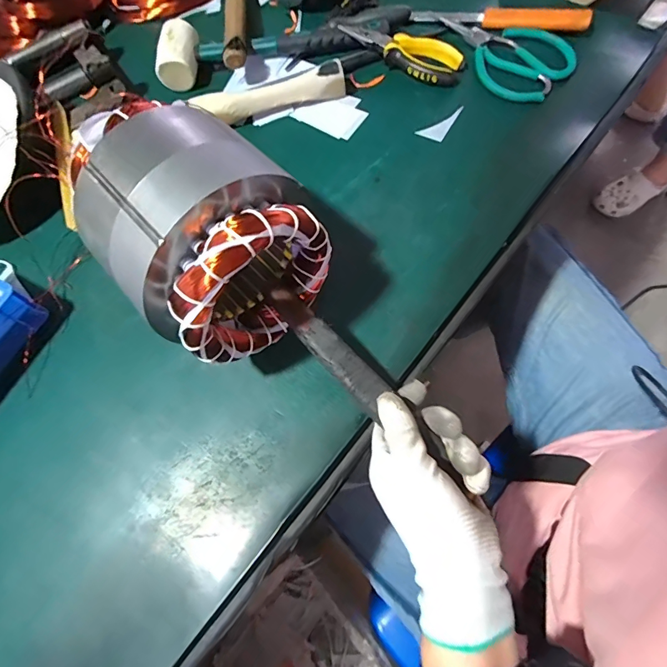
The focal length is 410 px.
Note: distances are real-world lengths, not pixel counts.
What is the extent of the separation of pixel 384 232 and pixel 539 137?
0.663 feet

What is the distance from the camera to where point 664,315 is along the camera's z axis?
110.4 centimetres

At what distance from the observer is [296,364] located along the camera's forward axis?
37.5 centimetres

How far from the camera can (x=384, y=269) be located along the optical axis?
1.311 ft

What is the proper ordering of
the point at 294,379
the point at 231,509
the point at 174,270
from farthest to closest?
the point at 294,379, the point at 231,509, the point at 174,270

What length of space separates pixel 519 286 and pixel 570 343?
113mm

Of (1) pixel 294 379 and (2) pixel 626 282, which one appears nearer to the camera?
(1) pixel 294 379

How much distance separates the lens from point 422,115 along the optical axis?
1.527 feet

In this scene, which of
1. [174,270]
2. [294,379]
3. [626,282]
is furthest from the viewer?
[626,282]

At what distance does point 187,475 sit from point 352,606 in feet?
1.225

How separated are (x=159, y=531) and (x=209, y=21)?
0.674 metres

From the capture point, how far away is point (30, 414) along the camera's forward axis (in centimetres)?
37.9

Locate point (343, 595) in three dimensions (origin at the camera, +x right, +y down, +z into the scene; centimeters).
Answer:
(1.4, 36.8, 57.7)

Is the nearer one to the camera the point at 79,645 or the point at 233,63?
the point at 79,645

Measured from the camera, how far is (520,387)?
573 millimetres

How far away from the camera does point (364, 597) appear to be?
591 millimetres

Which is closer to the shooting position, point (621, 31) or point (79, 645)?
point (79, 645)

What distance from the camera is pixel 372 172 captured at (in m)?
0.444

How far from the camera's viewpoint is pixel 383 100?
1.581ft

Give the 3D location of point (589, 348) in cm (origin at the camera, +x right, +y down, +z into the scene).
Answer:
(31.4, 1.9, 50.4)

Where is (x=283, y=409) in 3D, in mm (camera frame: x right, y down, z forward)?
(-44, 68, 365)

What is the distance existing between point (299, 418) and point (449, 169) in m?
0.303

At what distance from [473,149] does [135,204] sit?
0.353 metres
